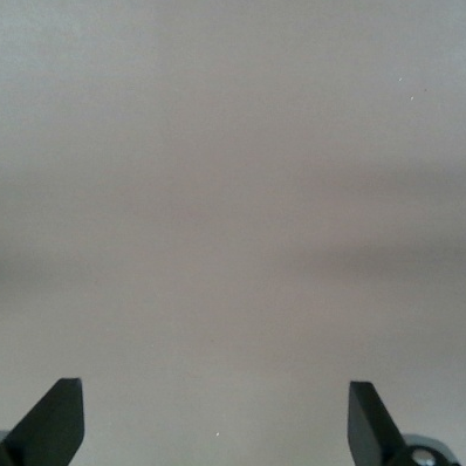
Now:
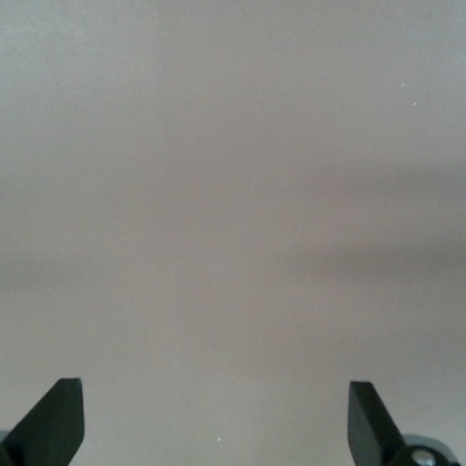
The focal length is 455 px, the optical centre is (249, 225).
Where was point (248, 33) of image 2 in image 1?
[246, 27]
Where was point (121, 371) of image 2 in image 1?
[119, 366]
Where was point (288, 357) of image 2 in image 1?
[286, 352]
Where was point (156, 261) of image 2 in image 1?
[154, 256]
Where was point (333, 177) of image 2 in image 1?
[330, 171]
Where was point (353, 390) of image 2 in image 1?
on the gripper
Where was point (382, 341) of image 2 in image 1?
[380, 336]
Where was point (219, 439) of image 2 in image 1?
[217, 434]
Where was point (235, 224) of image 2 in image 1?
[233, 218]
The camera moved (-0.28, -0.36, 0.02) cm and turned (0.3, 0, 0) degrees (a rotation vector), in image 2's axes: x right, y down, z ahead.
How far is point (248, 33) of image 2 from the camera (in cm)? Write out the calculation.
Same point in image 1: (246, 27)
Lens distortion: small
Without the rotation = (246, 27) rotated by (-0.3, 0, 0) degrees = (246, 30)
Shift in y = 30 - 33 = -3 px, too small to triangulate
Estimated depth ≈ 45.5 cm
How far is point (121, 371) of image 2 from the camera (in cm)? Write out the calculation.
Same point in image 1: (119, 366)
Lens distortion: small
Without the rotation = (119, 366) rotated by (-0.3, 0, 0) degrees = (119, 369)
Shift in x = 119 - 121 = -2 px, too small to triangulate
Estimated depth ≈ 56.9 cm
